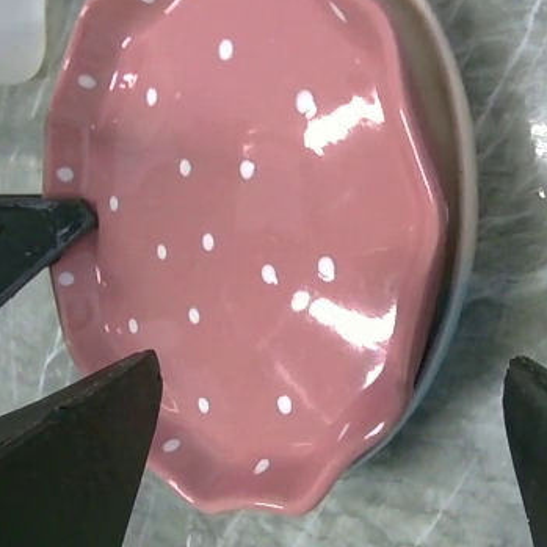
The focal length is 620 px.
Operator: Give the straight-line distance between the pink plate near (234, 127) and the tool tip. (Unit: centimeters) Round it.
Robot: 10
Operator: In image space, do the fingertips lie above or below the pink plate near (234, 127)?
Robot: below
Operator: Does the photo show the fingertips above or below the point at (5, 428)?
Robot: above
